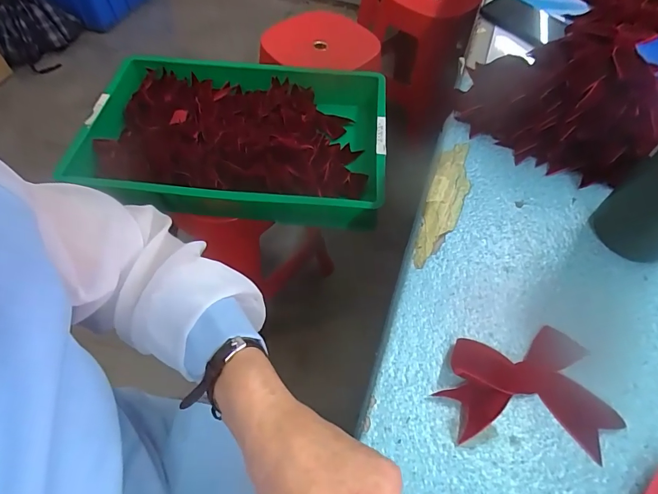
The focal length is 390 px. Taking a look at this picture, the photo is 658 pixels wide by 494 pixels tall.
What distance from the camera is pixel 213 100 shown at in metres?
0.825

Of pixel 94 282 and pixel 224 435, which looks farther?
pixel 224 435

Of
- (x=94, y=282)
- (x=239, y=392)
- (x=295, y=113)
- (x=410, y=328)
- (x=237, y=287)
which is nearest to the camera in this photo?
(x=239, y=392)

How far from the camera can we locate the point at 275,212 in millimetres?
678

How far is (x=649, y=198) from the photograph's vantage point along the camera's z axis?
0.368m

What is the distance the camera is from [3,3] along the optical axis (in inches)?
61.83

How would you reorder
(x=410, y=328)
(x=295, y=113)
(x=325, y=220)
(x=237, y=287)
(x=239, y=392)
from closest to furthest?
(x=239, y=392), (x=237, y=287), (x=410, y=328), (x=325, y=220), (x=295, y=113)

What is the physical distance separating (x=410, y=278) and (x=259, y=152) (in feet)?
1.373

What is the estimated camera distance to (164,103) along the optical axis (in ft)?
2.688

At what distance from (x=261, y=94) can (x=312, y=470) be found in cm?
80.3

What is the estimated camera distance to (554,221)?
43.0cm

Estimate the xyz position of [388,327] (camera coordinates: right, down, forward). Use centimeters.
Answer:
(5.4, 7.2, 35.4)

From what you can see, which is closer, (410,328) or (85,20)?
(410,328)

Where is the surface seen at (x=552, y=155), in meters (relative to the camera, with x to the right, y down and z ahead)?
(0.260, -0.107, 0.458)

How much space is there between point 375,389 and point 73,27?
2.172 meters

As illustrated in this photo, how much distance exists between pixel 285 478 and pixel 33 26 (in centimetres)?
213.0

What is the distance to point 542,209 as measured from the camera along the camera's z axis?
0.439 meters

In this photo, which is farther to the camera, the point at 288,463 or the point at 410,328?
the point at 410,328

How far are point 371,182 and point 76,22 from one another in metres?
1.812

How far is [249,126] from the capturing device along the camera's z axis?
0.761m

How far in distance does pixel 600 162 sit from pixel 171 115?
28.78 inches

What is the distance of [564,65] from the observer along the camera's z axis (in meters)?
0.429

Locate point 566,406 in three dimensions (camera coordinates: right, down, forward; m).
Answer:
(0.192, 0.129, 0.318)
